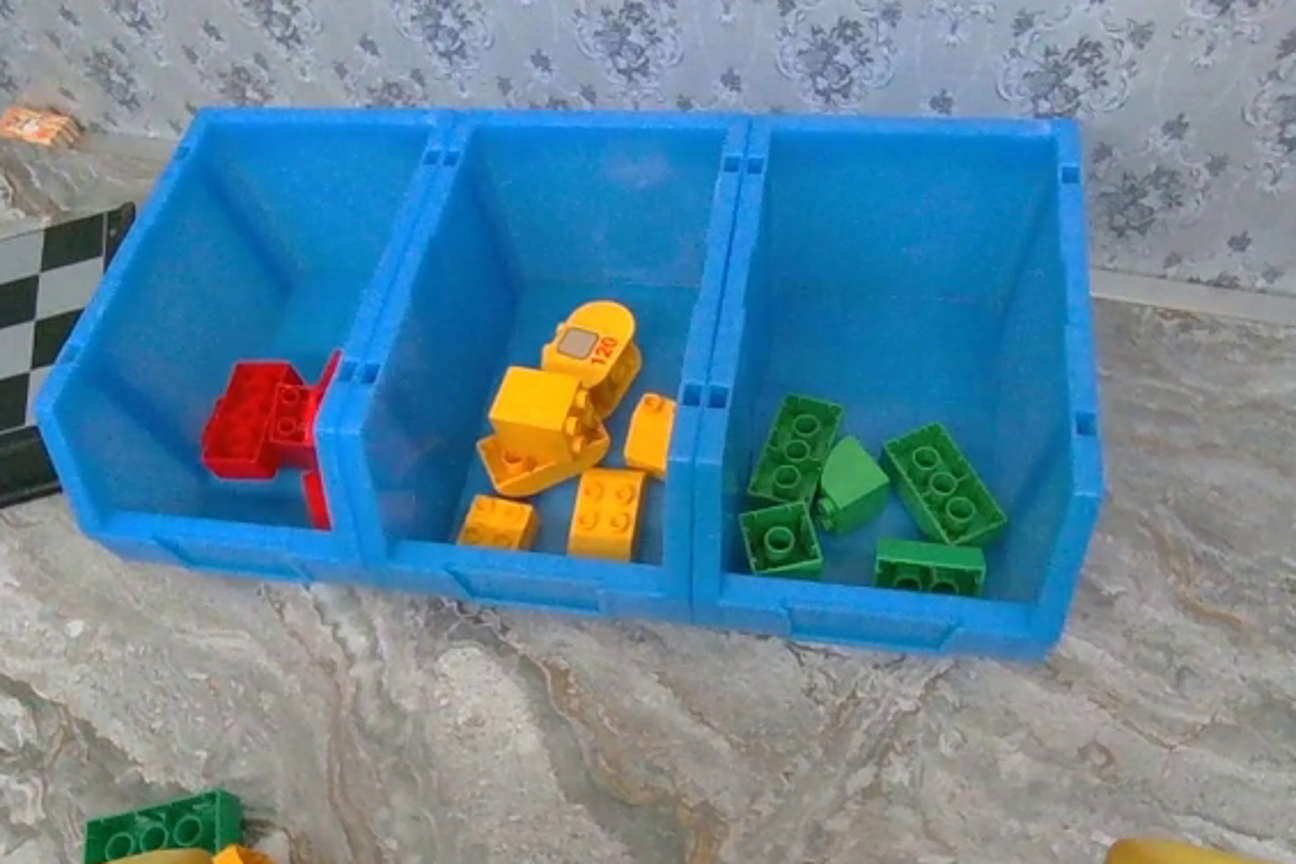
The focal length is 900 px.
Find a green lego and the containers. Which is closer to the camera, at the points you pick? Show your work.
Green lego: pixel (164, 826), depth ≈ 40.4 cm
Containers: pixel (925, 253), depth ≈ 47.4 cm
Depths: 40.4 < 47.4
Closer: green lego
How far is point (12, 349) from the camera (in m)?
0.522
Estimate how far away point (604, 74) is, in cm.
52.3
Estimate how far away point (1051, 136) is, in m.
0.409
